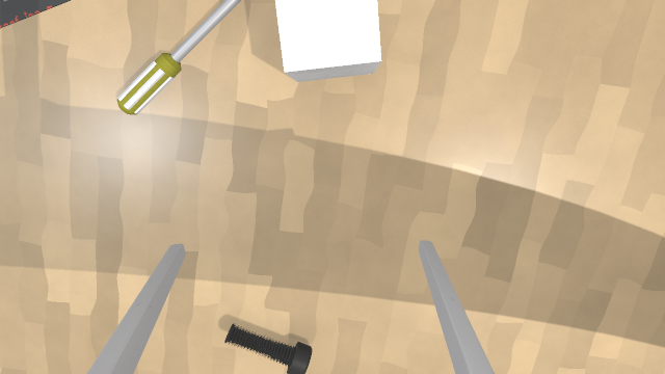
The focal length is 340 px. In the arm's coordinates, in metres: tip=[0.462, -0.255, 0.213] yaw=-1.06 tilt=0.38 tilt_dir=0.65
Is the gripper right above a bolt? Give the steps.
Bolt: at (276, 350)
Where the gripper would land: (323, 183)
Gap right in the image ≈ -0.037 m
Gap up in the image ≈ -0.132 m
Image right, in the arm's axes = (cos(yaw), sin(yaw)) = (cos(-1.06), sin(-1.06)) = (0.489, -0.872)
Image up, in the arm's axes = (-sin(yaw), cos(yaw)) = (0.872, 0.489)
Move = gap right · image right + gap up · image up = -0.037 · (0.489, -0.872) + (-0.132) · (0.872, 0.489) = (-0.133, -0.032) m
Goal = tip + move = (0.462, -0.255) + (-0.133, -0.032) = (0.329, -0.287) m
Distance to move = √((-0.133)² + (-0.032)²) = 0.137 m
Lined up (within 0.02 m)? 0.137 ≥ 0.02, so no
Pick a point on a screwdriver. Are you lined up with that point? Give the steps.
Screwdriver: at (167, 64)
Where the gripper would land: (323, 183)
Gap right in the image ≈ -0.103 m
Gap up in the image ≈ 0.084 m
Image right, in the arm's axes = (cos(yaw), sin(yaw)) = (cos(-1.06), sin(-1.06)) = (0.489, -0.872)
Image up, in the arm's axes = (-sin(yaw), cos(yaw)) = (0.872, 0.489)
Move = gap right · image right + gap up · image up = -0.103 · (0.489, -0.872) + 0.084 · (0.872, 0.489) = (0.023, 0.131) m
Goal = tip + move = (0.462, -0.255) + (0.023, 0.131) = (0.485, -0.124) m
Distance to move = √(0.023² + 0.131²) = 0.133 m
Lined up (within 0.02 m)? 0.133 ≥ 0.02, so no
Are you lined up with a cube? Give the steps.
Cube: at (328, 37)
Where the gripper would land: (323, 183)
Gap right in the image ≈ 0.008 m
Gap up in the image ≈ 0.092 m
Image right, in the arm's axes = (cos(yaw), sin(yaw)) = (cos(-1.06), sin(-1.06)) = (0.489, -0.872)
Image up, in the arm's axes = (-sin(yaw), cos(yaw)) = (0.872, 0.489)
Move = gap right · image right + gap up · image up = 0.008 · (0.489, -0.872) + 0.092 · (0.872, 0.489) = (0.084, 0.038) m
Goal = tip + move = (0.462, -0.255) + (0.084, 0.038) = (0.546, -0.217) m
Distance to move = √(0.084² + 0.038²) = 0.092 m
Lined up (within 0.02 m)? 0.092 ≥ 0.02, so no
